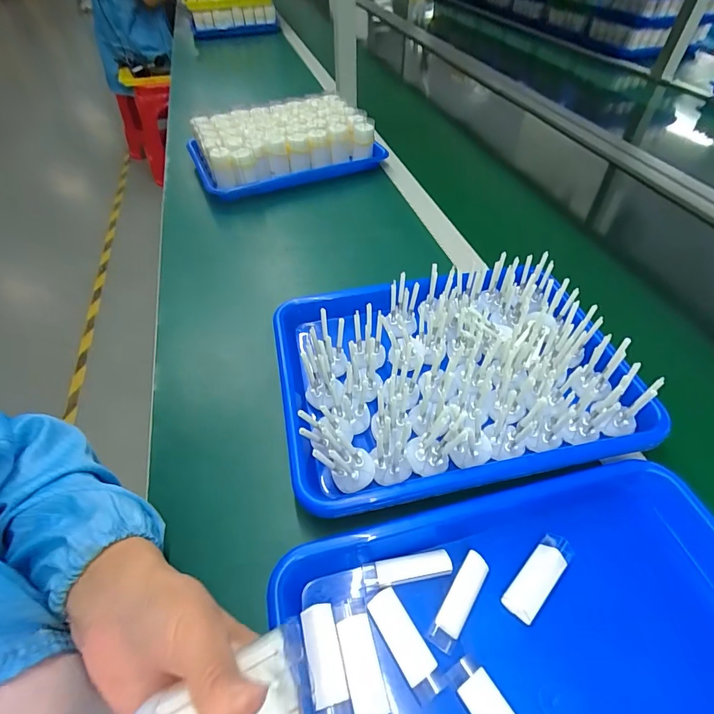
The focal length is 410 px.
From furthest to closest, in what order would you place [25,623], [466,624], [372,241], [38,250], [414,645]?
1. [38,250]
2. [372,241]
3. [414,645]
4. [466,624]
5. [25,623]

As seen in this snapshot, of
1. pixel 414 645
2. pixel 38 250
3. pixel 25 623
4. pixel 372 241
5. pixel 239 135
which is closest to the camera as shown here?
pixel 25 623

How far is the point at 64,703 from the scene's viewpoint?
20.8 cm

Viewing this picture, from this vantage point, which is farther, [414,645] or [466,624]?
[414,645]

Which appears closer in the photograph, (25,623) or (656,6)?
(25,623)

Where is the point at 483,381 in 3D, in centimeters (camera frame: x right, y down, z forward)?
(12.1, 2.3, 39.2)

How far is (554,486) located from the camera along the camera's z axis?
32.9 centimetres

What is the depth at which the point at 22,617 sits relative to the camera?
0.213 m

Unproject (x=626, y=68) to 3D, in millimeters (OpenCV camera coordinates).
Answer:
(804, -860, 1224)

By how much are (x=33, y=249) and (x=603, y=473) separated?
6.261ft

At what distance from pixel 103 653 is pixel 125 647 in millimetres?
15

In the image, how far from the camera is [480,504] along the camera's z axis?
0.321m

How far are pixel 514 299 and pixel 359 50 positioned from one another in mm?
2524

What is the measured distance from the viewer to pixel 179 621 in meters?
0.191

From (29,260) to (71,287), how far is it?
0.540 ft

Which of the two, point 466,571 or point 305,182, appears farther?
point 305,182

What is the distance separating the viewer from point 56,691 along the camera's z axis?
0.678ft

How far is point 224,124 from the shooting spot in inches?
29.75

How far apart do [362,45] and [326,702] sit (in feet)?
9.216

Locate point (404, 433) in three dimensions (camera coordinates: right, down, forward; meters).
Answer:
(0.043, 0.069, 0.371)

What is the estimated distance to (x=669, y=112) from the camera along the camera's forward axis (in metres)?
1.397

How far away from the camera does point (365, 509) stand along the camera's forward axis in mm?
318

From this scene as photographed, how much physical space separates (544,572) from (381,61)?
259.8 cm
